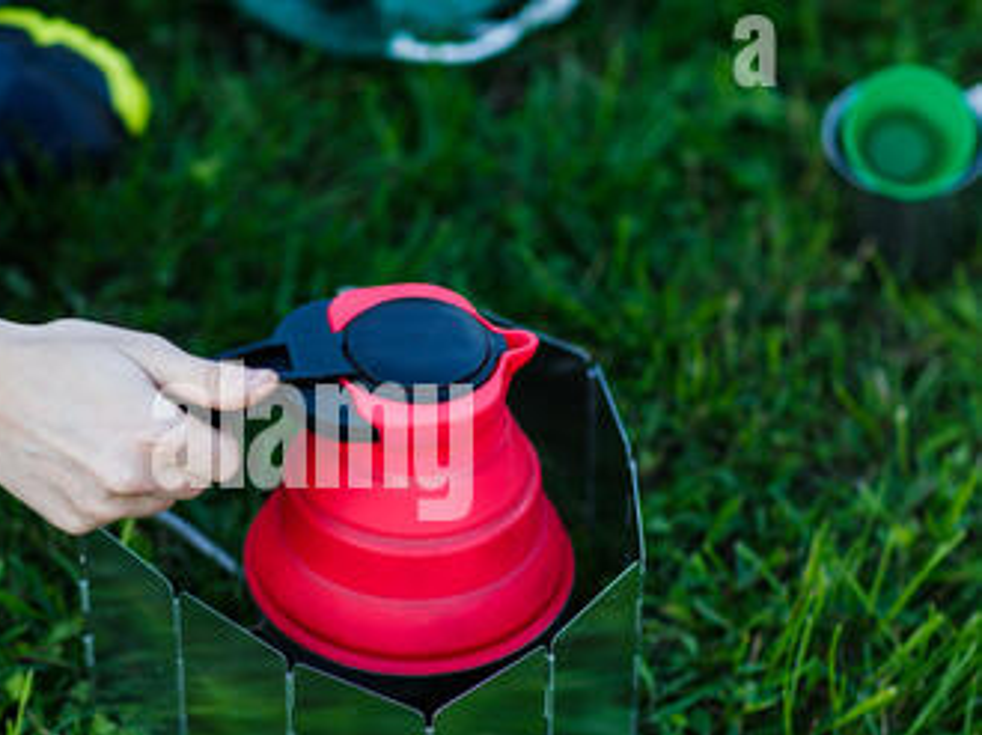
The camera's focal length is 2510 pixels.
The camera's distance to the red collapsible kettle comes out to 1.077 m.
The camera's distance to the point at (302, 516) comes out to 1.120 m.
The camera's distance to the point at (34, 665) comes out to 1.257 m.
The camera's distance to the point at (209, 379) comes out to 1.051 m.
